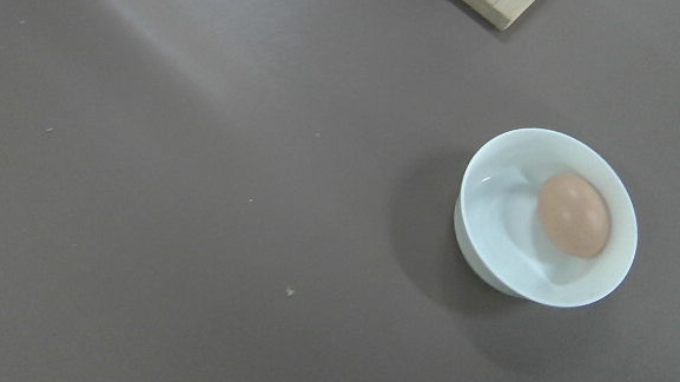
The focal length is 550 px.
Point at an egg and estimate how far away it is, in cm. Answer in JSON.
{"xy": [574, 212], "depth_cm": 37.1}
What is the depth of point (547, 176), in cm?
40.4
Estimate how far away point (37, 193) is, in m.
0.378
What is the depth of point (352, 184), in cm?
40.2
